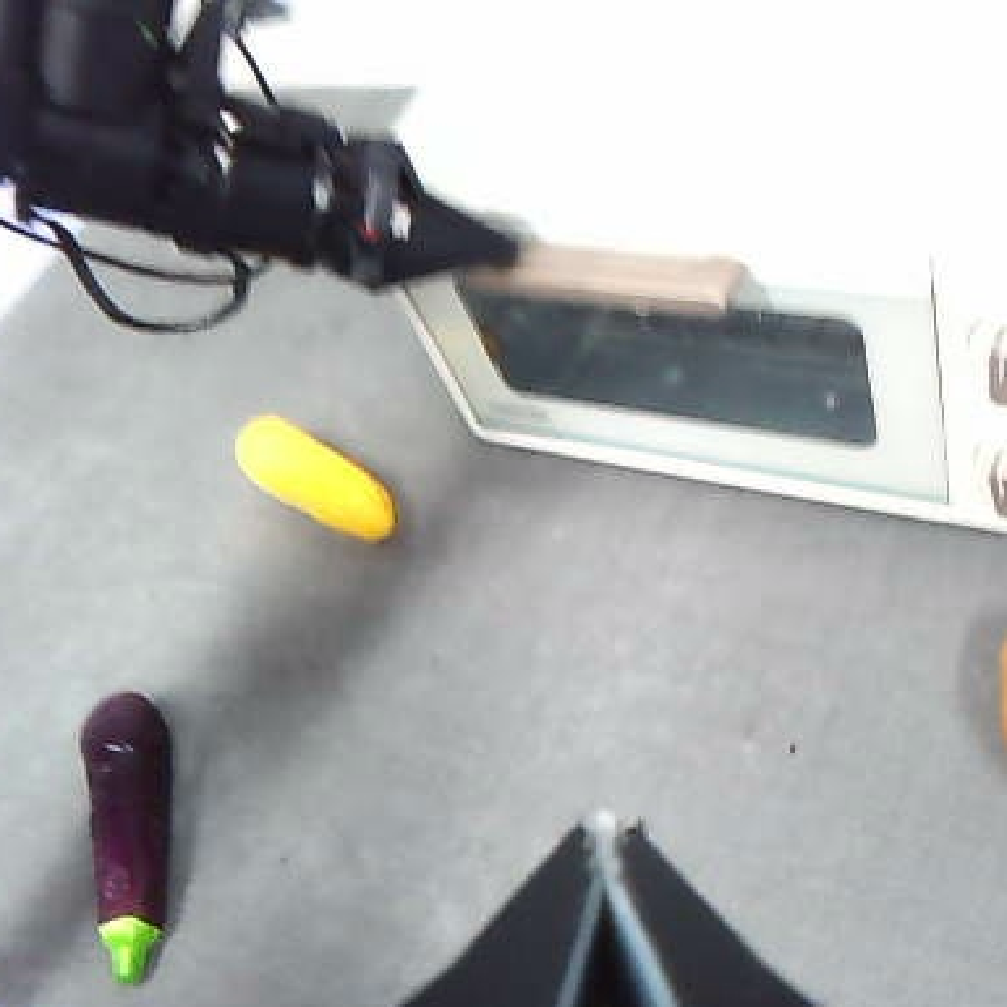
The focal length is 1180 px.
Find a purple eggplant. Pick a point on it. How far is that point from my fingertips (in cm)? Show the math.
Where the fingertips would meet: pixel (613, 851), depth ≈ 13.4 cm
Purple eggplant: pixel (126, 833), depth ≈ 61.9 cm
Ahead = object depth − fingertip depth = 61.9 − 13.4 = 48.5 cm
Right of the fingertips ≈ -25.5 cm
Down from the fingertips ≈ 8.3 cm
Total distance = √(ahead² + right² + down²) = √(48.5² + (-25.5)² + 8.3²) = 55.4 cm
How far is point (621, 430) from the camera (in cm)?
65.9
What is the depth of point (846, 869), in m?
0.54
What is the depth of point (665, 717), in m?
0.61
